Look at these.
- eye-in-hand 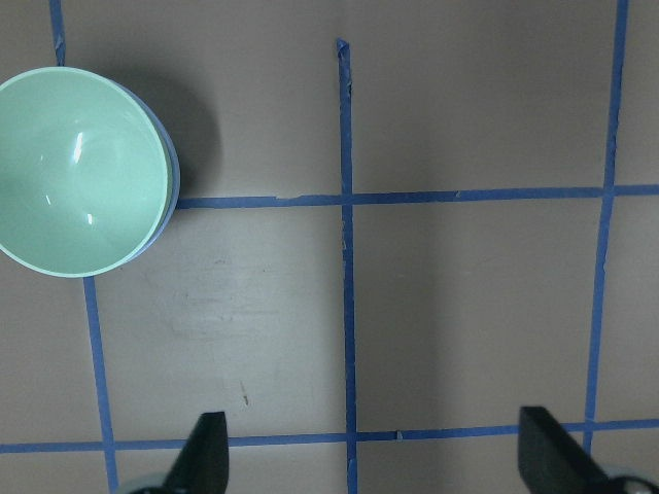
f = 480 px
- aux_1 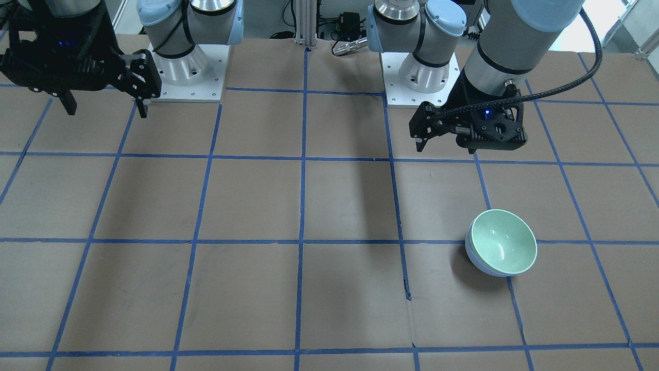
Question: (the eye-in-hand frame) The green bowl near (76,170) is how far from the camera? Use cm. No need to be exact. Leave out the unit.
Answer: 44

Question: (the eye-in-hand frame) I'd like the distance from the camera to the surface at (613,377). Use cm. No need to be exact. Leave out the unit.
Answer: 51

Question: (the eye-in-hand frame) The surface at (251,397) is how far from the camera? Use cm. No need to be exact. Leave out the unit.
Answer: 51

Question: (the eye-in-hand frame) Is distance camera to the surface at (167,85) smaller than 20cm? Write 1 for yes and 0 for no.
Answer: 0

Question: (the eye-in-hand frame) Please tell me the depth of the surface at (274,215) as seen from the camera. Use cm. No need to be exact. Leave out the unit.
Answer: 47

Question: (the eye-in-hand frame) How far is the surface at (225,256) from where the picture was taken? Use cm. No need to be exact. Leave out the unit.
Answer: 48

